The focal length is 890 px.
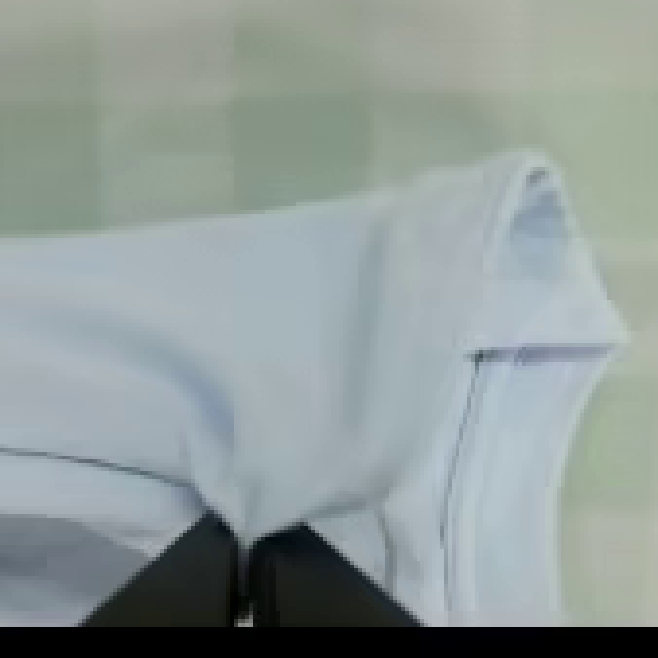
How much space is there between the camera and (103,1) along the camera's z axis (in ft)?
0.854

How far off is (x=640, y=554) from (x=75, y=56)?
221 mm

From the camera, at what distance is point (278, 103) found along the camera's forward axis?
25.8 centimetres

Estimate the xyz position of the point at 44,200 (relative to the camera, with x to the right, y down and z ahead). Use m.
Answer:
(-0.088, -0.040, 0.270)

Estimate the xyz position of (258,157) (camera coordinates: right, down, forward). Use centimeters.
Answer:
(-2.0, -5.0, 26.1)

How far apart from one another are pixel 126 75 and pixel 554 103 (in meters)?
0.122

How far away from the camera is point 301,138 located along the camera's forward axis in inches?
10.17

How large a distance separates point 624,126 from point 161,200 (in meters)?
0.130

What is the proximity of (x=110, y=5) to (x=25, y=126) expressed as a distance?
45 mm

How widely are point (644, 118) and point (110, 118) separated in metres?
0.149

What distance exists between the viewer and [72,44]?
0.263 meters

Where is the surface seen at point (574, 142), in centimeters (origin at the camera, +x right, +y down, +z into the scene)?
(6.5, -5.0, 24.9)

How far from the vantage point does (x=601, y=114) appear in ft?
0.811

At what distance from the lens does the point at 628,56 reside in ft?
0.801

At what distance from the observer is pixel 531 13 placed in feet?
0.806

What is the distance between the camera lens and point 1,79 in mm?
267

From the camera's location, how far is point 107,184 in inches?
10.51

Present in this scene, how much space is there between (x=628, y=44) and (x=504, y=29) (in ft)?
0.104
